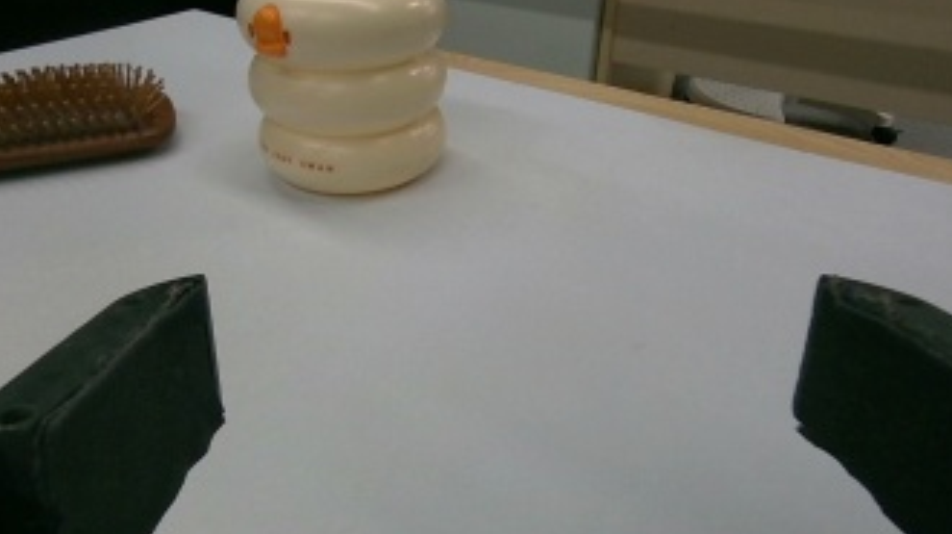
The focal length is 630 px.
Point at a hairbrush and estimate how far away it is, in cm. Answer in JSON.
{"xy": [41, 116], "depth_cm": 35.5}
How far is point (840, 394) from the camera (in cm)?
8.6
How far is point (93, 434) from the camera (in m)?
0.061
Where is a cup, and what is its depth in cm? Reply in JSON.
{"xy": [344, 73], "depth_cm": 29.1}
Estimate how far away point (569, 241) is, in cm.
29.1
